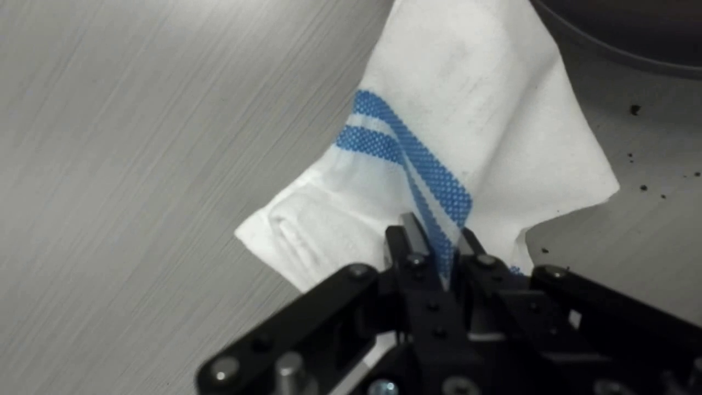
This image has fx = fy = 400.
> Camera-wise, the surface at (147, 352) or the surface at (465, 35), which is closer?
The surface at (465, 35)
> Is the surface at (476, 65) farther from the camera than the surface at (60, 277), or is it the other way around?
The surface at (60, 277)
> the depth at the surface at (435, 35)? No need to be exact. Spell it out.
Fourteen centimetres
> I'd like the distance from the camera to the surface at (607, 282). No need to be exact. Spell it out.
Twenty-eight centimetres
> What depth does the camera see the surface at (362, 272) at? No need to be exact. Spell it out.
Twelve centimetres
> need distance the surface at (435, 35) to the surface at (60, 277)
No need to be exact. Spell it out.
Thirty-one centimetres
